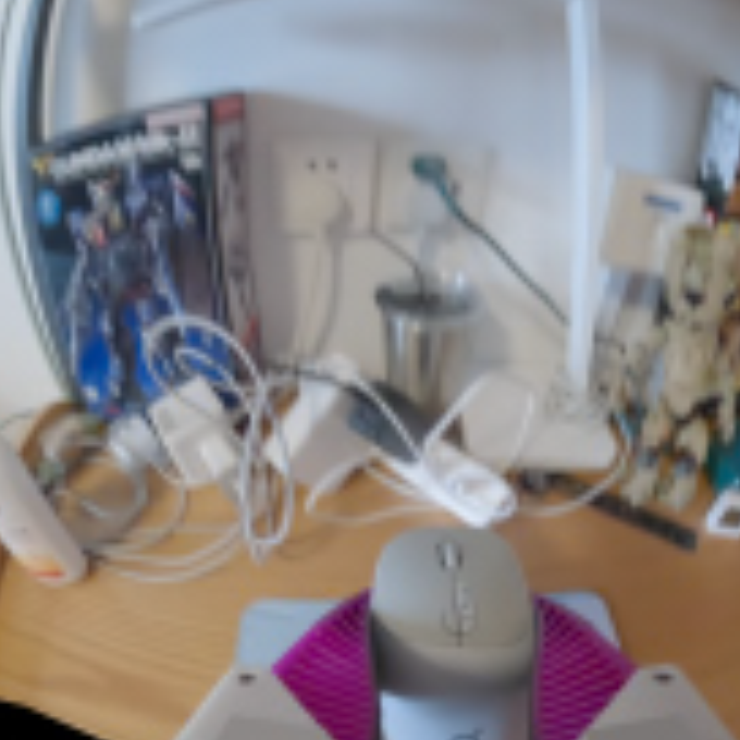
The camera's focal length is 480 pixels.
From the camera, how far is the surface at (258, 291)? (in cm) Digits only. 45.3
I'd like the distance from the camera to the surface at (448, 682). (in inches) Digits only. 4.5
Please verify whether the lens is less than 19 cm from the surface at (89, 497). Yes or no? no
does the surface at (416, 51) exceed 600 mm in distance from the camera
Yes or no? no
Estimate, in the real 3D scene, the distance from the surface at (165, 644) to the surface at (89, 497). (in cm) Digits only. 17.6
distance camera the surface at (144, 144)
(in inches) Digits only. 11.7
